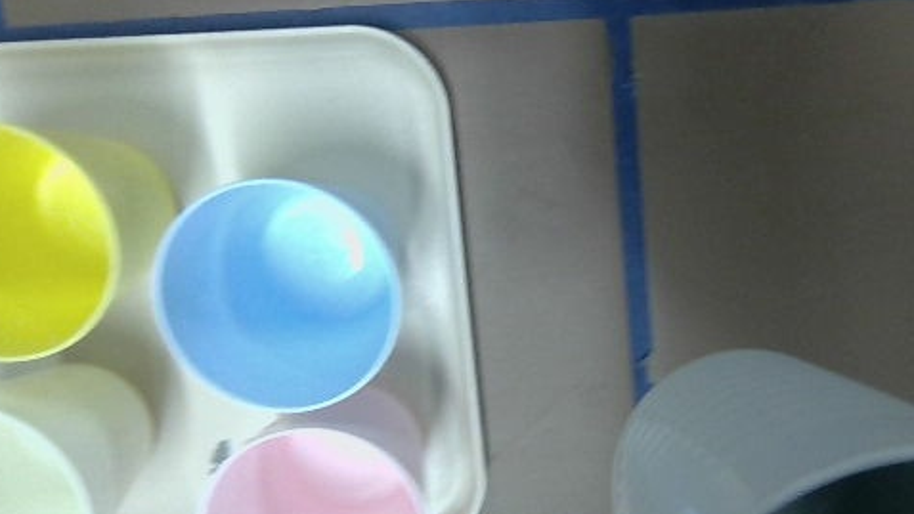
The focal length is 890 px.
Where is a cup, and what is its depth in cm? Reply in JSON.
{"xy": [52, 218], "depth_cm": 32.4}
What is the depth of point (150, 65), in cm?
34.1
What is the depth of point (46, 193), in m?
0.33
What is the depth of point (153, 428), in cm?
36.6
